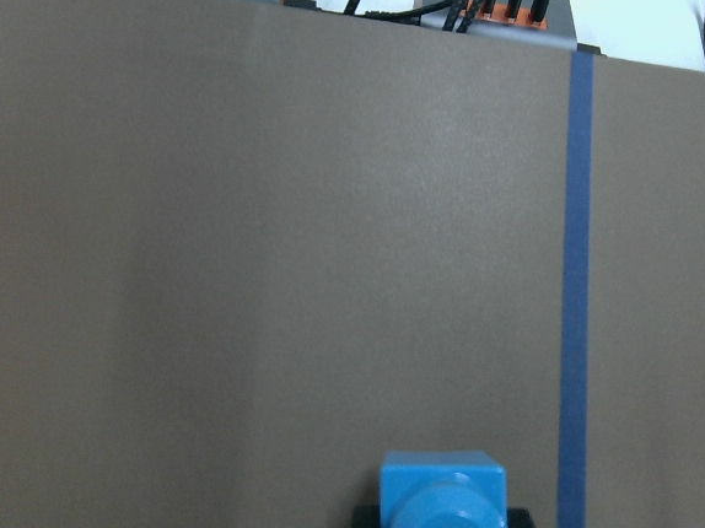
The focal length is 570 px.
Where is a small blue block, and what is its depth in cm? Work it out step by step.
Pixel: (430, 490)
Edge pixels: (381, 489), (505, 489)
Size in pixels = 505 − 381 = 124 px
True size ≈ 3.2 cm
Depth = focal length × true size / size in pixels = 570 × 3.2 / 124 = 14.7 cm
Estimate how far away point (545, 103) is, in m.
0.240
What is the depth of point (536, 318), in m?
0.212
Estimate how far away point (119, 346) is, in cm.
19.2
